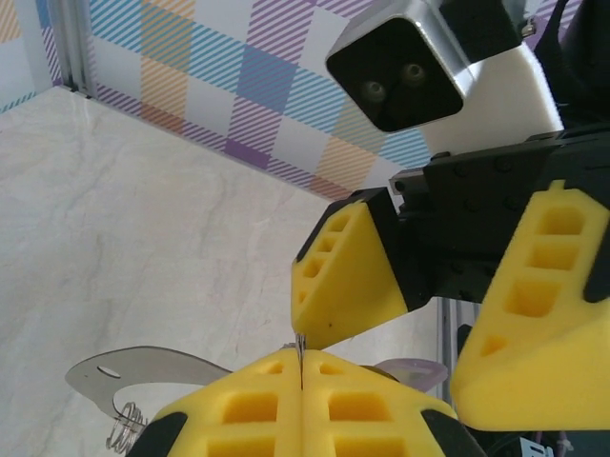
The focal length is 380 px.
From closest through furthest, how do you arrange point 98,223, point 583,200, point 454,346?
point 583,200
point 98,223
point 454,346

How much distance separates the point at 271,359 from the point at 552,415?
62 millimetres

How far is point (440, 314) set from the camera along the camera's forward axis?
541 mm

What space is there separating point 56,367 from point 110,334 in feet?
0.17

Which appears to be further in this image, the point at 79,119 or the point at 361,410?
the point at 79,119

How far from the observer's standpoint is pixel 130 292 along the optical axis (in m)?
0.42

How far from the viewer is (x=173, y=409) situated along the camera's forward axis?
64mm

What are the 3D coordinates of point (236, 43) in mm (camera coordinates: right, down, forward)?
(-98, -290, 579)

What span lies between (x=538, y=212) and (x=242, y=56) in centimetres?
58.0

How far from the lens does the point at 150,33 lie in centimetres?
60.5

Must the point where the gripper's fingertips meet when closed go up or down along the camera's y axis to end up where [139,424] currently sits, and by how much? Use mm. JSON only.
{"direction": "down", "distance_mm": 143}

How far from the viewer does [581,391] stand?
0.08 meters

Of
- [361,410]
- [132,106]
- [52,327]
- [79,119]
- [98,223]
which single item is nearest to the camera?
[361,410]

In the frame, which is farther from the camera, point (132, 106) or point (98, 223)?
point (132, 106)

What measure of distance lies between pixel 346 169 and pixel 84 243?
429 millimetres

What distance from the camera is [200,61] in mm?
613

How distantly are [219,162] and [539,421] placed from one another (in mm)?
591

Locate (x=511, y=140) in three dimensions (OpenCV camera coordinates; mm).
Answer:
(79, -33, 139)

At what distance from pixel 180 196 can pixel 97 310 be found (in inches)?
8.00

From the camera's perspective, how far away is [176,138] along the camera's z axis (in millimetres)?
628

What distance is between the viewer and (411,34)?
0.373 ft

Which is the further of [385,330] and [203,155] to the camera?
[203,155]

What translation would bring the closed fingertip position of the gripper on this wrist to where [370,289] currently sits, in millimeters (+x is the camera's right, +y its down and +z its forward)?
(29, -10, 66)

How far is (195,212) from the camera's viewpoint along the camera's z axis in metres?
0.53

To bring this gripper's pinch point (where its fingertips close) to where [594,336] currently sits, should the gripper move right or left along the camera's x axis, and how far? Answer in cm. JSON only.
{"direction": "right", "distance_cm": 5.8}

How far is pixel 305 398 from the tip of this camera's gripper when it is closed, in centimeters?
2.6

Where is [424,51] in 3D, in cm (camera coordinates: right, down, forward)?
(3.9, -5.5, 11.6)
